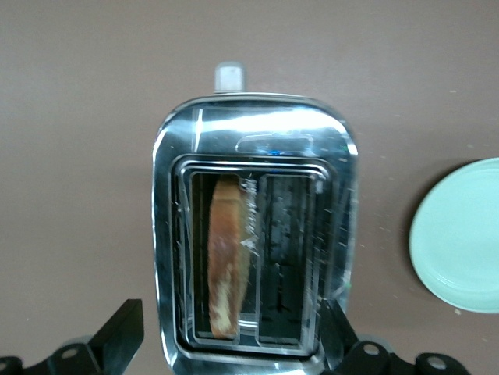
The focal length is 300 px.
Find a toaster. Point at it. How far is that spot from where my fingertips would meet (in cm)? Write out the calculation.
Where the fingertips would meet: at (233, 305), depth ≈ 16.4 cm
Toaster: at (257, 122), depth ≈ 20.4 cm
Forward = object depth − fingertip depth = 20.4 − 16.4 = 4.0 cm
Right of the fingertips ≈ 1.4 cm
Down from the fingertips ≈ -10.8 cm
Total distance = √(forward² + right² + down²) = √(4.0² + 1.4² + (-10.8)²) = 11.6 cm
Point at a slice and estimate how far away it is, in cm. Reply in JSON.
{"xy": [226, 258], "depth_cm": 18.1}
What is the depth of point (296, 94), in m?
0.38
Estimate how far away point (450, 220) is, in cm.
38.0
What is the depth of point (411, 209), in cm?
38.9
